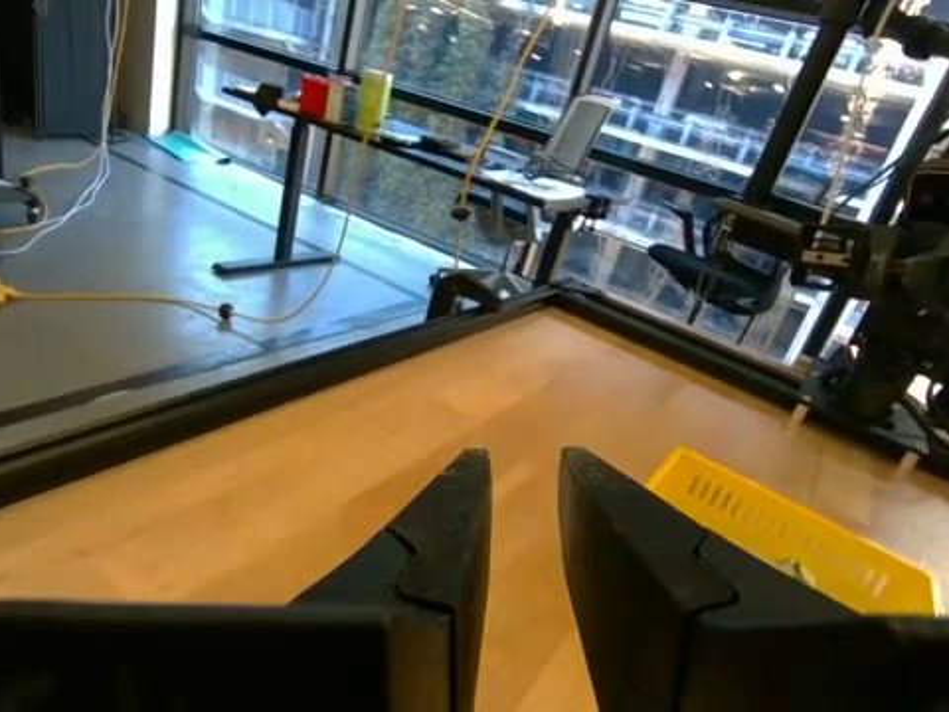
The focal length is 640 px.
(1) In gripper-forward terms, how far away is the yellow tray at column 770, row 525 from the tips (inches)?
Solution: 9.3 in
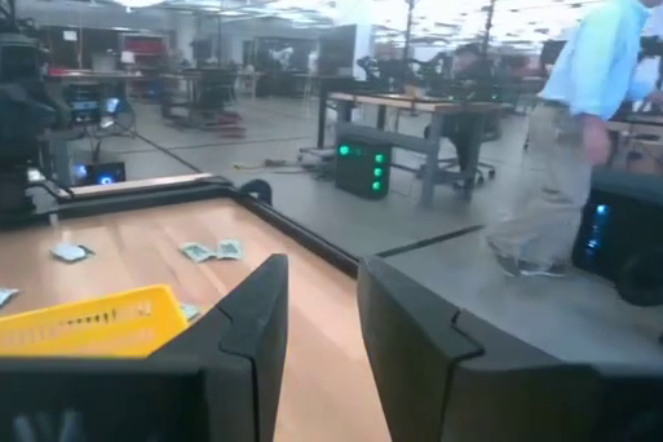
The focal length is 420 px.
(2) In gripper-forward terms, how far away is the yellow tray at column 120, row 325 from the tips (inches)?
Solution: 8.2 in
